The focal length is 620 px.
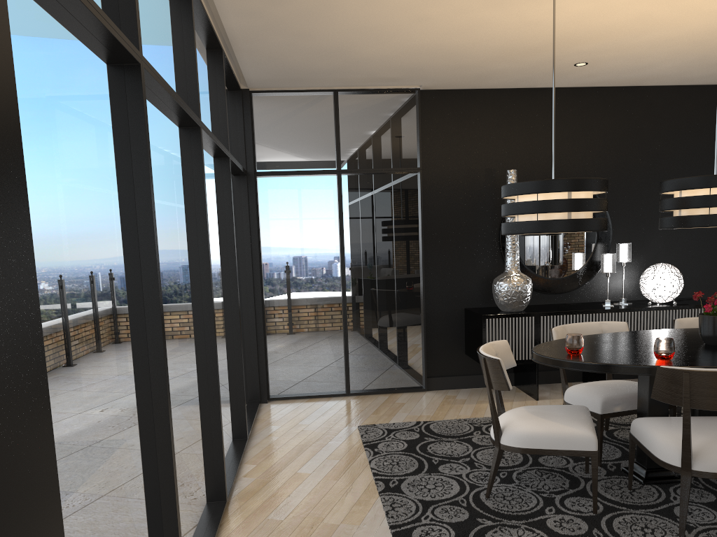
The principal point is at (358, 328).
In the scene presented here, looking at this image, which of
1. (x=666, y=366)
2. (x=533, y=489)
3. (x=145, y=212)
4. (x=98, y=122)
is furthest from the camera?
(x=533, y=489)

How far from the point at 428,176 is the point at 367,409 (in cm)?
216

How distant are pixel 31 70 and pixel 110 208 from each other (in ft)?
1.75

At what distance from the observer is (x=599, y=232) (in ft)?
18.9

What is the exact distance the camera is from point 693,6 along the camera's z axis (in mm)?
3711

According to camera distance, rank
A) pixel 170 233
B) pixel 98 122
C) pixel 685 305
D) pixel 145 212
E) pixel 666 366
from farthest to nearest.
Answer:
pixel 685 305 > pixel 666 366 > pixel 170 233 > pixel 145 212 > pixel 98 122

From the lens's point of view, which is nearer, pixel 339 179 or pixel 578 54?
pixel 578 54

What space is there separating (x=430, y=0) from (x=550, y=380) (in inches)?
145

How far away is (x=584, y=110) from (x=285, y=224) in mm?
2913

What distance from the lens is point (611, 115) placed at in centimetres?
566

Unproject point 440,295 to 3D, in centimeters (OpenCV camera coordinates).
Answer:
(76, -30, 574)

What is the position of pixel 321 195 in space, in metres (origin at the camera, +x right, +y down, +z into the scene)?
(-0.33, -1.18, 5.51)

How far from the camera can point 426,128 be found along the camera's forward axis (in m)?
5.53

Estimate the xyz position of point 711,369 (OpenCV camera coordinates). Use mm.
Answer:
(1531, 182, 2678)

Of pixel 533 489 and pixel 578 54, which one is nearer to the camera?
pixel 533 489

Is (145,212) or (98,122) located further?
(145,212)

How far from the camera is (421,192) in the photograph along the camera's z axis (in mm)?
5540

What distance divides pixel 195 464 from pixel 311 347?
286 centimetres

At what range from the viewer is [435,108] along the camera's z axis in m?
5.51

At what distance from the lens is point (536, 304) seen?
5829 millimetres

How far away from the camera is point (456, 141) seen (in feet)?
18.3

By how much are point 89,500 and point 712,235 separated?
6.08 meters

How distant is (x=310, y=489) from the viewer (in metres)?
3.58
